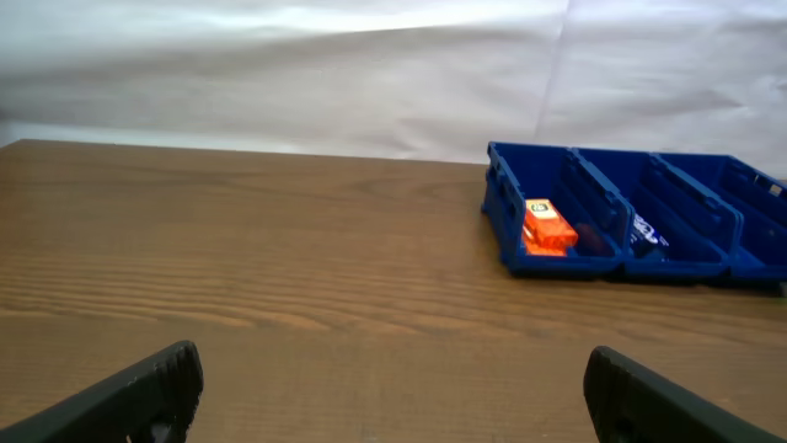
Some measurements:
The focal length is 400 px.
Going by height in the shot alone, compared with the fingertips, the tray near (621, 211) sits higher.
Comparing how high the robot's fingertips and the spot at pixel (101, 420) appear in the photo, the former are higher.
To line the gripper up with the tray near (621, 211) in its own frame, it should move 19.8cm right and 7.7cm down.
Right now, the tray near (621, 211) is 34.3cm from the gripper tips.
